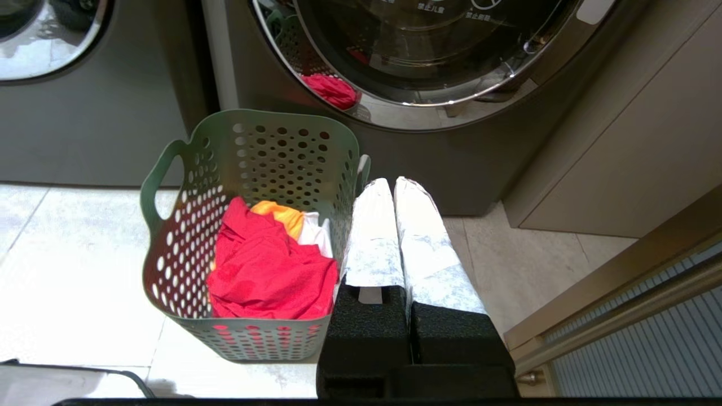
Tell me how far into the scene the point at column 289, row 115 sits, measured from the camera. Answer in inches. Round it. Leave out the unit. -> 26
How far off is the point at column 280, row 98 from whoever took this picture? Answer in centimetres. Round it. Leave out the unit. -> 65
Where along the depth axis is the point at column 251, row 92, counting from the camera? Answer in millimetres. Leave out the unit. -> 644
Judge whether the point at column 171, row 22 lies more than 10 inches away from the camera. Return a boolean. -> true
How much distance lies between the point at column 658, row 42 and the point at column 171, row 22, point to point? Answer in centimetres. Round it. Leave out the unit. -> 79
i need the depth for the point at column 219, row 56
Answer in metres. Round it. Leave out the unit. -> 0.60
